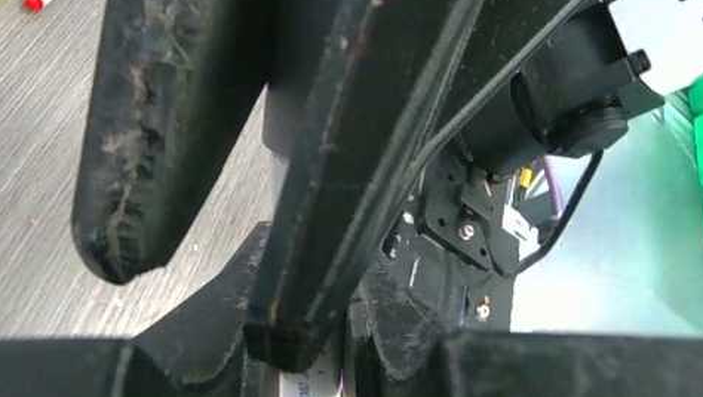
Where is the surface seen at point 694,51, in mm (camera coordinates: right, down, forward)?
(187, -81, 354)

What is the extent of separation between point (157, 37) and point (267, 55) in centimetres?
2.3

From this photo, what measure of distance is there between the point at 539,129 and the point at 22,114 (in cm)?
31.2

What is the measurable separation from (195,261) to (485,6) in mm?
266

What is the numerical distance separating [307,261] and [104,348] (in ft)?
0.06

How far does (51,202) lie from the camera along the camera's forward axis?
11.38 inches

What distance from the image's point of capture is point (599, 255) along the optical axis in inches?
22.04

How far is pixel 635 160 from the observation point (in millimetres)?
668

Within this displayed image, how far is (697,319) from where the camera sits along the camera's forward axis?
0.62 meters

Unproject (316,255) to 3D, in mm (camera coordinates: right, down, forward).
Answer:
(-3, 4, 50)

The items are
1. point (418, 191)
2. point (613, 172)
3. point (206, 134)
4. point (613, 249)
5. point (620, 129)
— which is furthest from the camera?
point (613, 172)

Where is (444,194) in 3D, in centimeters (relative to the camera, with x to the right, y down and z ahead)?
(6.3, -0.3, 44.3)

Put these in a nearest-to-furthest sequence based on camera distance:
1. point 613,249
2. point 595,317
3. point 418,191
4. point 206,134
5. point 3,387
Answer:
point 3,387 → point 206,134 → point 418,191 → point 595,317 → point 613,249

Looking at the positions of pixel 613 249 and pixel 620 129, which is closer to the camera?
pixel 620 129

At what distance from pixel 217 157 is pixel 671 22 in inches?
14.24

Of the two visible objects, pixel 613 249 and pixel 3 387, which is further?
pixel 613 249

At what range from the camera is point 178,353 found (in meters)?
0.07

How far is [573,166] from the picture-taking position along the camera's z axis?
1.862ft

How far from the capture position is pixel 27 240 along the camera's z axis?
0.28 meters

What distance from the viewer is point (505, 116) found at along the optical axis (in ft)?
1.45

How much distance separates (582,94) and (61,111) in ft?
0.96

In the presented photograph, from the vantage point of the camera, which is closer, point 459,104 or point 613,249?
point 459,104

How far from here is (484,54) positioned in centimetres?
8.0
